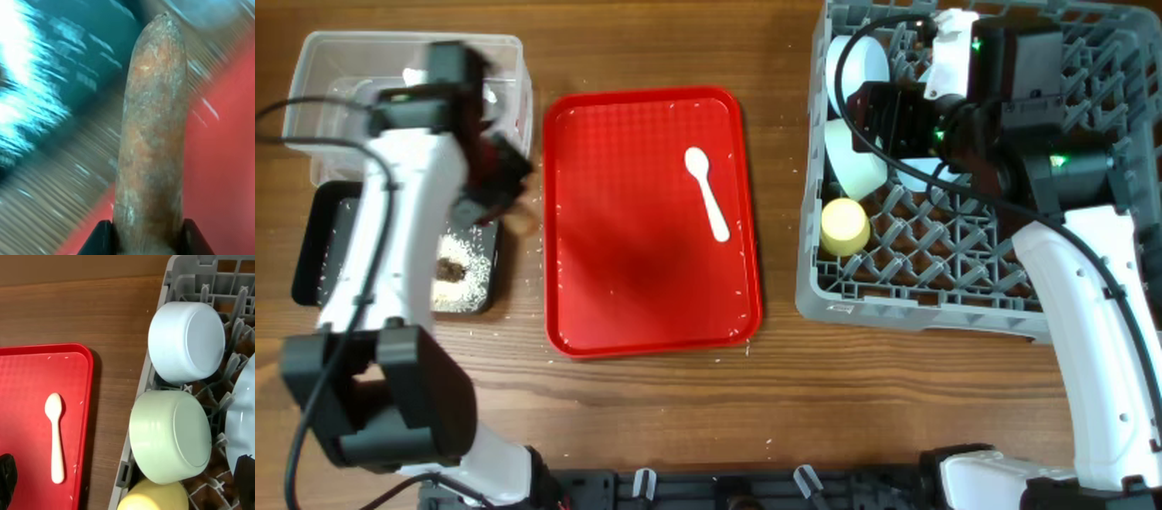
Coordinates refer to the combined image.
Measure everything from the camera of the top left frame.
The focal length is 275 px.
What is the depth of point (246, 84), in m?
0.220
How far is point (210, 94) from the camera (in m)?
0.222
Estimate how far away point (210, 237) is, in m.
0.265
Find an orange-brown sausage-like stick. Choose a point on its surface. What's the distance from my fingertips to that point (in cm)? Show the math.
Where the fingertips would meet: at (146, 235), depth ≈ 9.5 cm
Orange-brown sausage-like stick: at (150, 130), depth ≈ 8.5 cm
Forward = object depth - fingertip depth = 8.5 - 9.5 = -1.0 cm
Right of the fingertips ≈ 0.2 cm
Down from the fingertips ≈ -3.6 cm
Straight-line distance = √(forward² + right² + down²) = √((-1.0)² + 0.2² + (-3.6)²) = 3.7 cm
